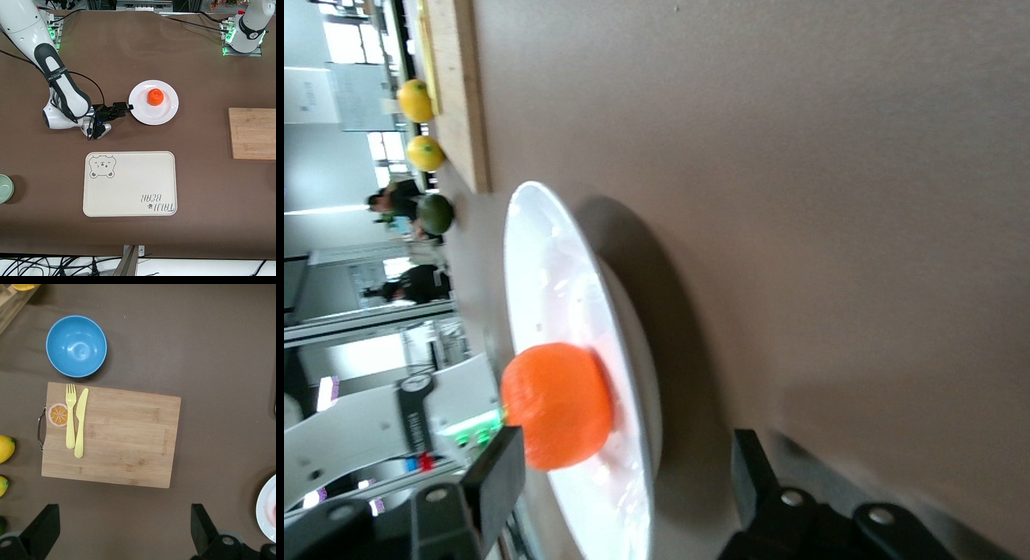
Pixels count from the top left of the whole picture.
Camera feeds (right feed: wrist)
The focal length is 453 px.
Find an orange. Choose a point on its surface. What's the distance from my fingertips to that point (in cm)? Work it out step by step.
Where the fingertips would meet: at (629, 446), depth: about 16.4 cm
Orange: at (559, 402), depth: about 24.3 cm
Forward = object depth - fingertip depth = 24.3 - 16.4 = 7.9 cm
Right of the fingertips: about -4.3 cm
Down from the fingertips: about 0.6 cm
Total distance = sqrt(forward^2 + right^2 + down^2) = sqrt(7.9^2 + (-4.3)^2 + 0.6^2) = 9.0 cm
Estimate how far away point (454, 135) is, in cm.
59.5
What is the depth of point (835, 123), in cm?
10.9
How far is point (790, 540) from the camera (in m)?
0.09
